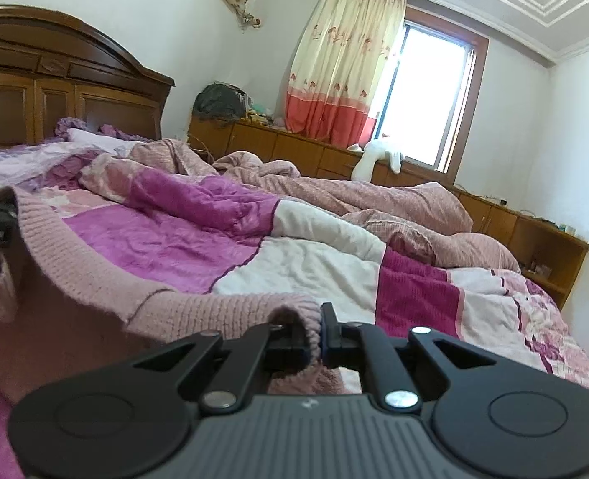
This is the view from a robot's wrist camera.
From the viewpoint of this photo, the surface at [173, 52] is 1.81 m away.
Going straight from the surface at [427, 4] to the surface at [177, 111] covers 2.40 m.
From the surface at [549, 310] to the surface at [167, 259] it is 0.97 m.
Going straight from the surface at [441, 166] to the surface at [173, 52] covers 2.43 m.
Of the surface at [549, 310] and the surface at [181, 158], the camera is farther from the surface at [181, 158].
The distance from the camera to the surface at [167, 259] is 0.55 m.
Measured from the camera, the surface at [441, 166] is 2.56 m away.
Seen from the camera, the surface at [427, 4] lies at a depth of 2.03 m.
